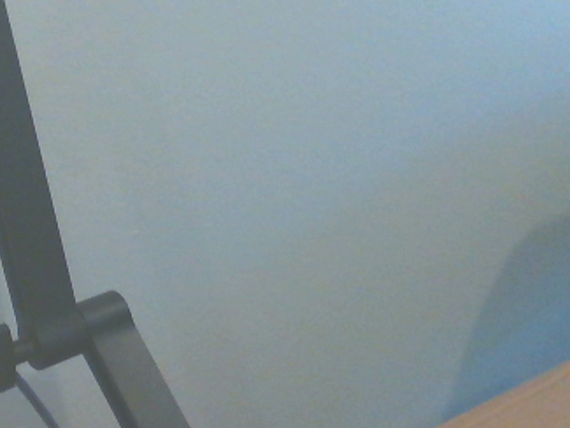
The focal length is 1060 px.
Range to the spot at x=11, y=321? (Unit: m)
The distance between the lens and the spot at x=11, y=321 is 0.683 m.

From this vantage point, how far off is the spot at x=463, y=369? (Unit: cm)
The spot at x=463, y=369 lies at roughly 106.4 cm from the camera.

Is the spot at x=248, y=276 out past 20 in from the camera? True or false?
true

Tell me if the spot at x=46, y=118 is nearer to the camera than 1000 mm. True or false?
true

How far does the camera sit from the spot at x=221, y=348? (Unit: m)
The spot at x=221, y=348 has a depth from the camera of 0.834 m.

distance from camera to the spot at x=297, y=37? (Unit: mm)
From where the picture was taken, the spot at x=297, y=37 is about 764 mm away.

